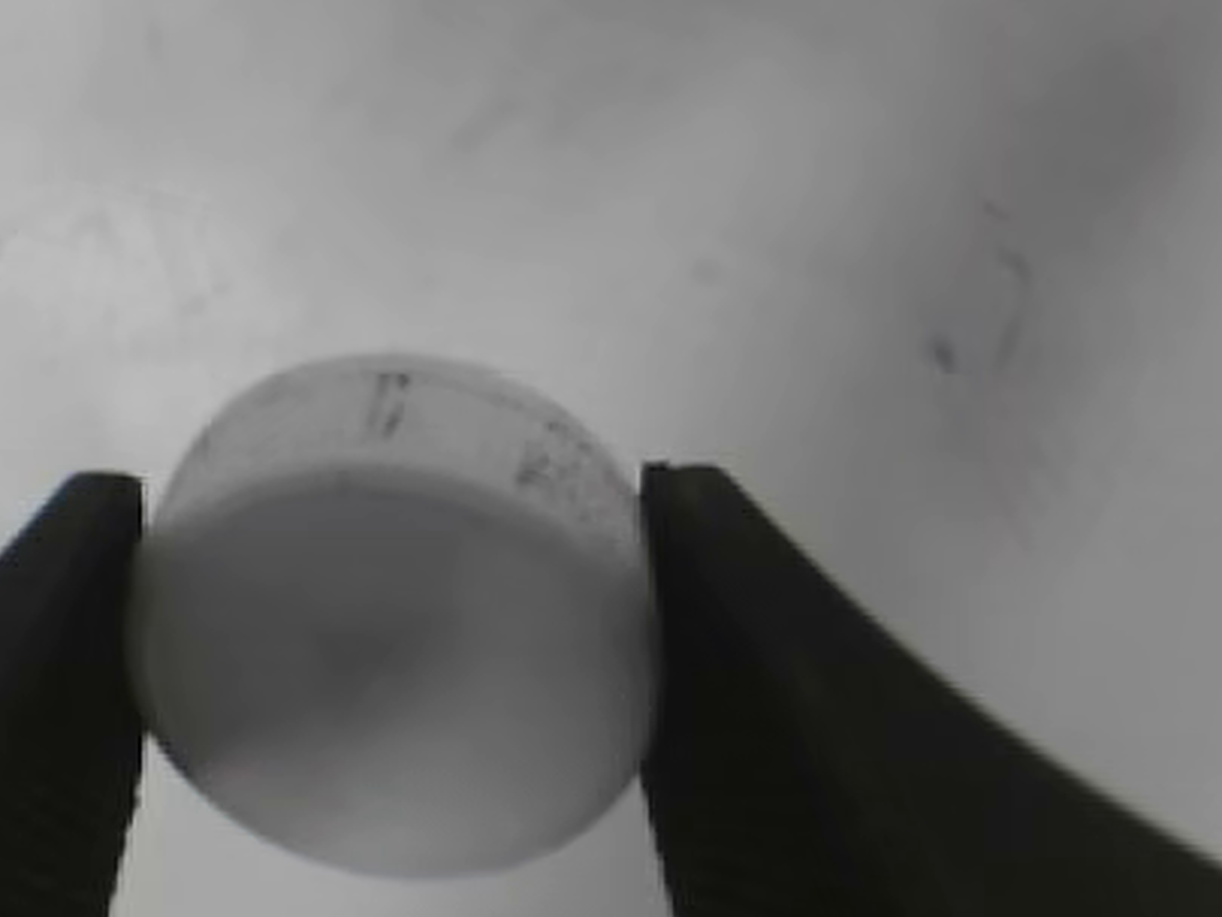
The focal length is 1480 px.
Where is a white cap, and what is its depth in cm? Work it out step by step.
Pixel: (396, 610)
Edge pixels: (131, 615), (650, 615)
Span in pixels = 650 - 131 = 519 px
True span ≈ 3.6 cm
Distance = focal length * true span / span in pixels = 1480 * 3.6 / 519 = 10.3 cm
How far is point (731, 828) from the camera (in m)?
0.094
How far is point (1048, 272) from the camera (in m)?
0.193
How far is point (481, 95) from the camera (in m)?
0.189
